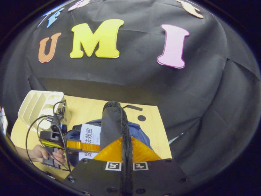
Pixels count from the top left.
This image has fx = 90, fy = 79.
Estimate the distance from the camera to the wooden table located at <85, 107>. Approximately 0.612 m.
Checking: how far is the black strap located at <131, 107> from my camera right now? Approximately 0.675 m.
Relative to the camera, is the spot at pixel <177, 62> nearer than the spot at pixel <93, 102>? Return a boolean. True
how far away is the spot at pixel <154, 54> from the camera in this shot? Approximately 0.453 m.
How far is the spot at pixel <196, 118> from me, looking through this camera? Approximately 0.674 m.
